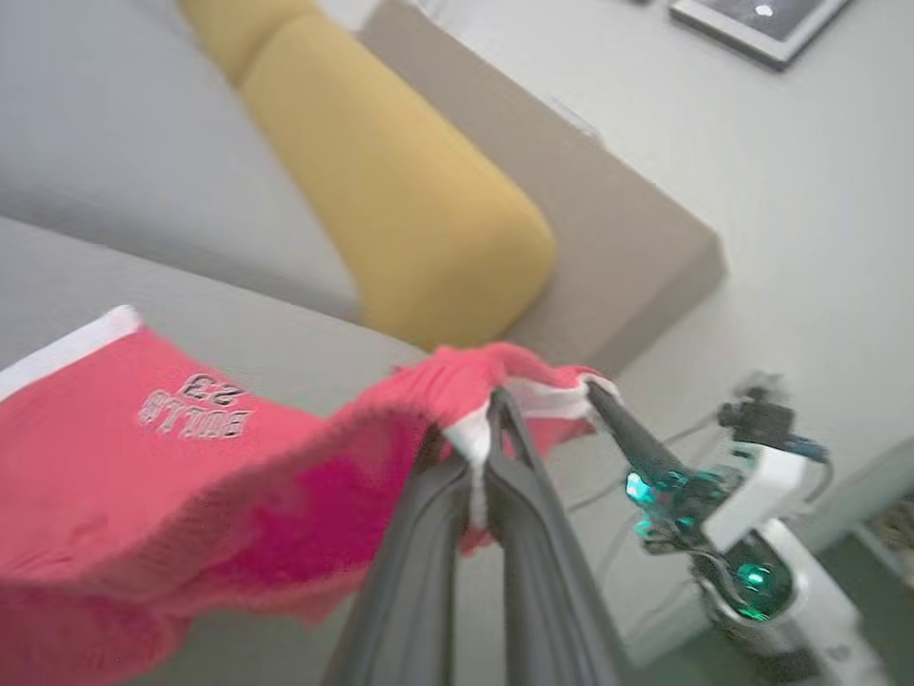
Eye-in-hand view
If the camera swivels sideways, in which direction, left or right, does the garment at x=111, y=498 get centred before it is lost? left
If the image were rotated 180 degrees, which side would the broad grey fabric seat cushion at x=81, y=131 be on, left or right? right
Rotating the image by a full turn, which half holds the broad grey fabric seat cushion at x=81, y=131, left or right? left
